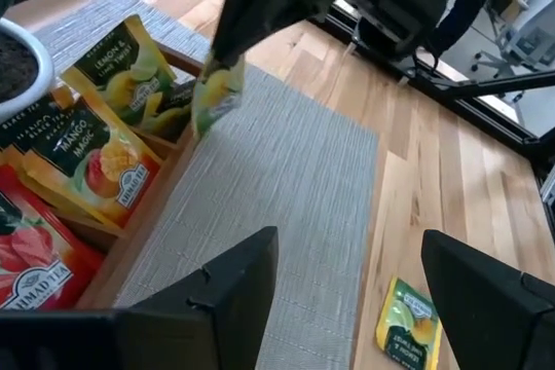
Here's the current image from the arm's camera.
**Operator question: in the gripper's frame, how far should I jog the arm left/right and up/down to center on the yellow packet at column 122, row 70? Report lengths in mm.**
Shift 160 millimeters to the left and 54 millimeters up.

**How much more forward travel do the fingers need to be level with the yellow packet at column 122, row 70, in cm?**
I'd say 16 centimeters.

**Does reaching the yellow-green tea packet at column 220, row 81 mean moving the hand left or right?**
I'd say left.

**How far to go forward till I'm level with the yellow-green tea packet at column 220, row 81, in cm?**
Roughly 14 centimeters.

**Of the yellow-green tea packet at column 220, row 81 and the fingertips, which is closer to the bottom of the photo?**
The fingertips are nearer the bottom of the photo than the yellow-green tea packet at column 220, row 81.

